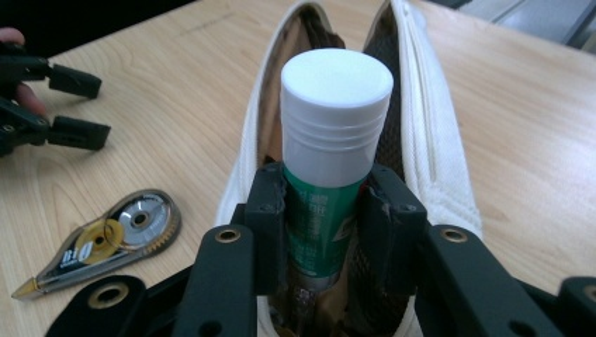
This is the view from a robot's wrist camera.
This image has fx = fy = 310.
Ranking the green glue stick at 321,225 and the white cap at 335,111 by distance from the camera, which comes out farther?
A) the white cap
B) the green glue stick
B
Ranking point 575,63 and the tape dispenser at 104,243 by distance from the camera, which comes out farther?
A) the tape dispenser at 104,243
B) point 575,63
B
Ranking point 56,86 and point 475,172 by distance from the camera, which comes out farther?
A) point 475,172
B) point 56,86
B
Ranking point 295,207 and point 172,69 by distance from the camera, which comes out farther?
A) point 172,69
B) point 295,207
A
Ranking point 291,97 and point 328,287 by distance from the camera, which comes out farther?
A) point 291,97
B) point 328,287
B
